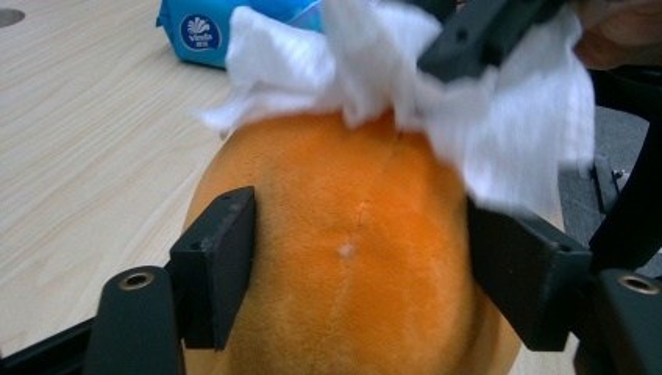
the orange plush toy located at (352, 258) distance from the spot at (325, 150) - 1.1 inches
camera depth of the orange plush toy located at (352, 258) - 3.0 inches
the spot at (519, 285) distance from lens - 2.7 inches
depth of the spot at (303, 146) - 3.5 inches
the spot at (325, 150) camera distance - 3.4 inches
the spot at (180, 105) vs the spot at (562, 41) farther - the spot at (180, 105)
